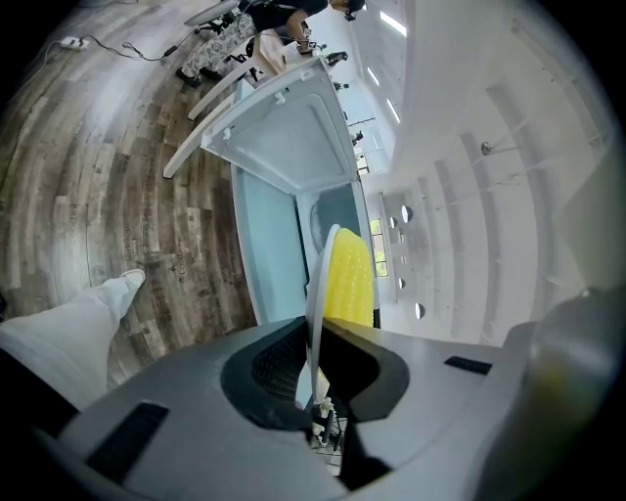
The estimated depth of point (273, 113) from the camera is 17.7 centimeters.
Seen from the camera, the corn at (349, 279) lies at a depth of 11.0 centimeters.
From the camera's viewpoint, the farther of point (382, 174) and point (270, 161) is point (382, 174).
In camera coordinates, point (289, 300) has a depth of 43.0 centimeters.
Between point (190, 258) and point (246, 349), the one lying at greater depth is point (190, 258).
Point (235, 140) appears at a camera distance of 21.4 centimeters.
